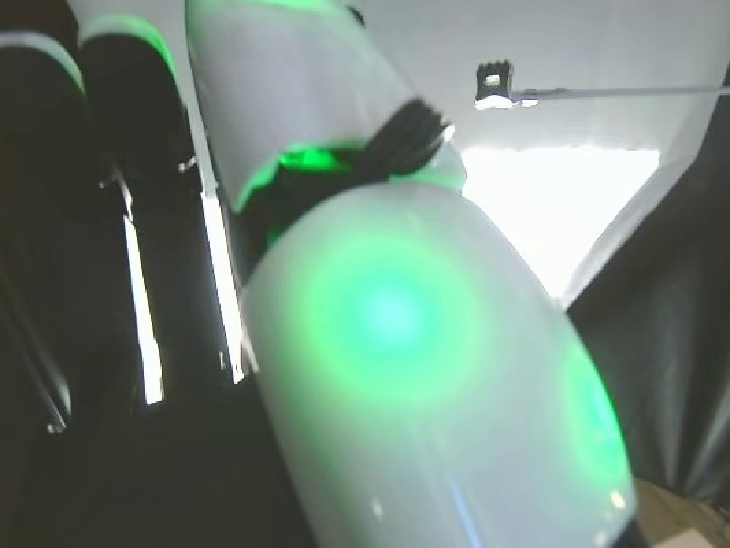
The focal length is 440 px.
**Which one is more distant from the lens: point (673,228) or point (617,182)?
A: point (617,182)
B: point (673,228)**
B

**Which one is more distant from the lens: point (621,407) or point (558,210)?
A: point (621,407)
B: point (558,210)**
A

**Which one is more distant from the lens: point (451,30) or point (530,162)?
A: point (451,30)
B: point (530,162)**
B

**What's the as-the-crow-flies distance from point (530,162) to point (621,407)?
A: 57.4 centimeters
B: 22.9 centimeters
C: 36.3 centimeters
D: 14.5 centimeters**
A

